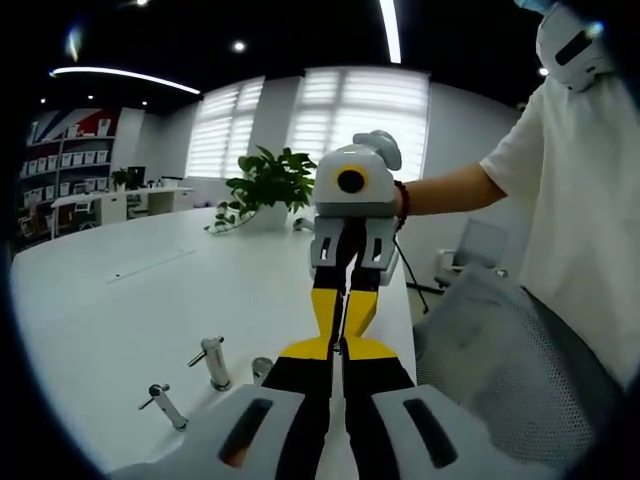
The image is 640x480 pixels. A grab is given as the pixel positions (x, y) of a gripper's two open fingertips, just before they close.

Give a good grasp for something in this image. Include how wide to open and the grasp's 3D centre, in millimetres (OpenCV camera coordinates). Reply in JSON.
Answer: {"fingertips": [[184, 389], [235, 347]], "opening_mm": 83, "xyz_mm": [-121, 123, 158]}

